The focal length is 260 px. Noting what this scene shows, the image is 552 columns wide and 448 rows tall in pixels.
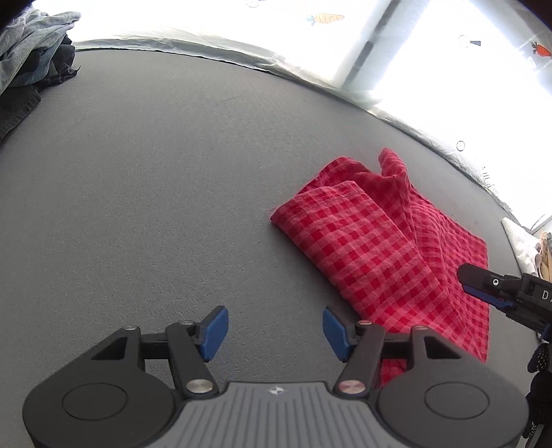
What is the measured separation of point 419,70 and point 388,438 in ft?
1.882

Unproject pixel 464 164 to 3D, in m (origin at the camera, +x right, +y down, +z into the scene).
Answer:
(0.495, -0.227, 0.509)

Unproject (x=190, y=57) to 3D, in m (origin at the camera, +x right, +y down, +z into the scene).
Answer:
(-0.169, -0.387, 0.384)

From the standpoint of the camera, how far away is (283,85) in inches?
15.95

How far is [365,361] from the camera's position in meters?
0.071

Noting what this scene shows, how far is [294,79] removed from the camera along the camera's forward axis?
1.413ft

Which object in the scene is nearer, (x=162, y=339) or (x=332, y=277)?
(x=162, y=339)

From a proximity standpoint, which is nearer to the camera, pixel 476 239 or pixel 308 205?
pixel 308 205

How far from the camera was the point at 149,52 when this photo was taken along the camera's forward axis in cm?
36.8

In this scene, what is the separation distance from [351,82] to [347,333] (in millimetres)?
512

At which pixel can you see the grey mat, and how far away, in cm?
(145, 193), 21.4 cm

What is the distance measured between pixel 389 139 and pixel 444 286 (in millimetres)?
320

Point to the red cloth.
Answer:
(376,248)

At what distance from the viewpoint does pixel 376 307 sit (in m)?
0.198

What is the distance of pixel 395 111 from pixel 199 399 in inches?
23.71

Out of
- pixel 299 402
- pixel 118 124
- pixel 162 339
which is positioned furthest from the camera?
pixel 118 124

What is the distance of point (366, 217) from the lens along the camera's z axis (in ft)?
0.780

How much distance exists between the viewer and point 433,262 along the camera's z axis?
0.258 metres

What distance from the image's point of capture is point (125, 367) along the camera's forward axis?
0.062m
